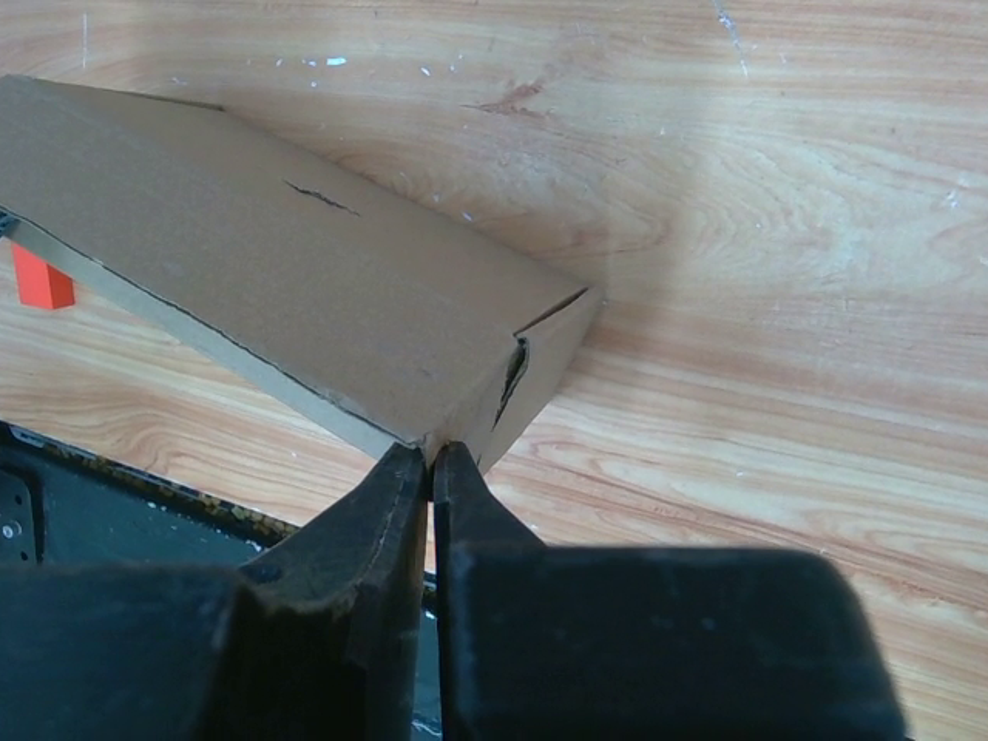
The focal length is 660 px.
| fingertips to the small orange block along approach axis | 16 cm |
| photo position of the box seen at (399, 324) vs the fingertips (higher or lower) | Higher |
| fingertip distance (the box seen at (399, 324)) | 3 cm |
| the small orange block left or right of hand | Left |
